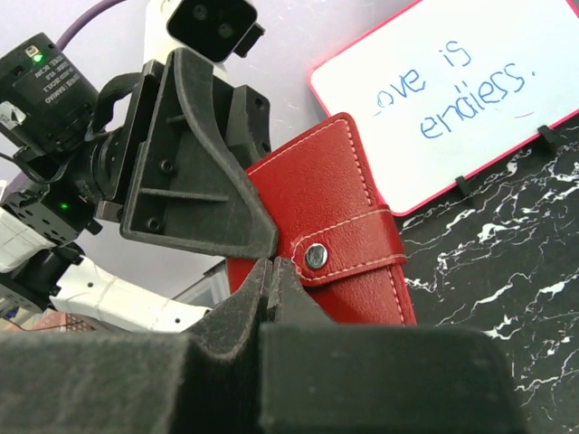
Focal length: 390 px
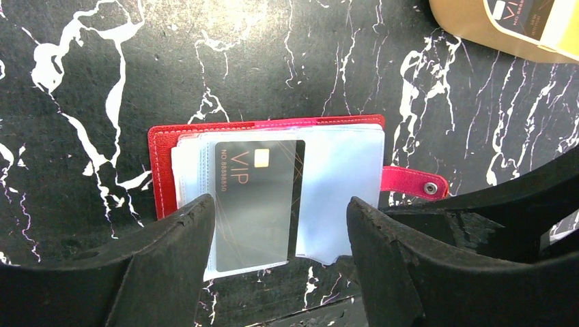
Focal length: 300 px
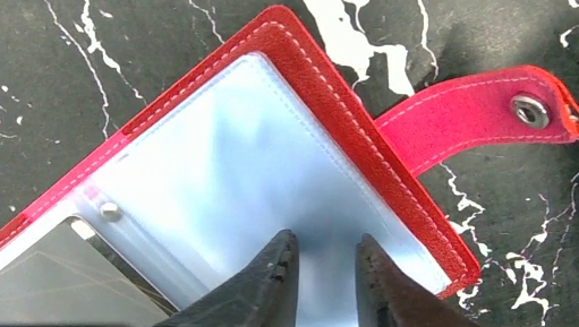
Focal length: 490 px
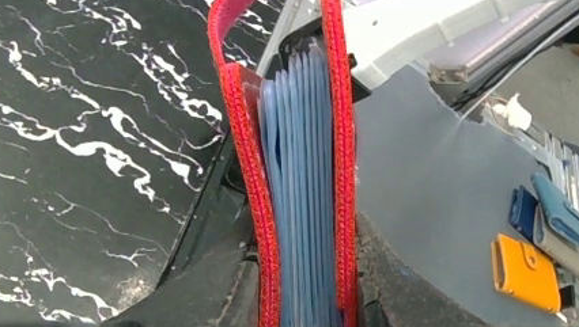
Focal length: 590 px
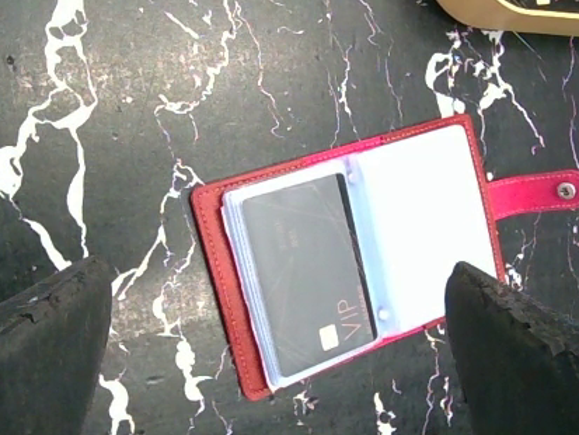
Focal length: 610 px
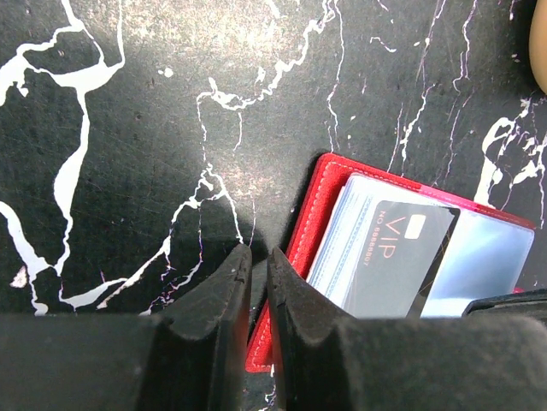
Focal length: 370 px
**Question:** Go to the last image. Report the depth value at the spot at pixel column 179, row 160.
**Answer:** 0.127 m.

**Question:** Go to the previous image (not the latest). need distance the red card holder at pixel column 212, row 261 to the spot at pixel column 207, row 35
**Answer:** 0.102 m.

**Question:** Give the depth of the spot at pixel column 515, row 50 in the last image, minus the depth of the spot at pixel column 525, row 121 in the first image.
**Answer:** -0.450 m.

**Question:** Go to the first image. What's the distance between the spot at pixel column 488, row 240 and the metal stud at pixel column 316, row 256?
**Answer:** 0.510 m.

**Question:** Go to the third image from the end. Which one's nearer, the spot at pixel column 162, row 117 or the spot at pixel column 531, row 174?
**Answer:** The spot at pixel column 162, row 117.

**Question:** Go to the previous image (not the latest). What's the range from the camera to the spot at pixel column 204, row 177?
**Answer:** 0.276 m.

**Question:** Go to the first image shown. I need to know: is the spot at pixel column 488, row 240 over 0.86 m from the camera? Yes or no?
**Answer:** No.

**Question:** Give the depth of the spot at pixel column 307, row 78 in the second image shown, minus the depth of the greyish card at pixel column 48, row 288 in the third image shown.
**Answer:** 0.035 m.

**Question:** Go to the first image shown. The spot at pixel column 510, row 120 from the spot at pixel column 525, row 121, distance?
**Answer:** 0.024 m.

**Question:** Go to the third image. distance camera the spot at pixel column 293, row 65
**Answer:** 0.131 m.

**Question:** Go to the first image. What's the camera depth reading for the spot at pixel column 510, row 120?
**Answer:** 0.628 m.

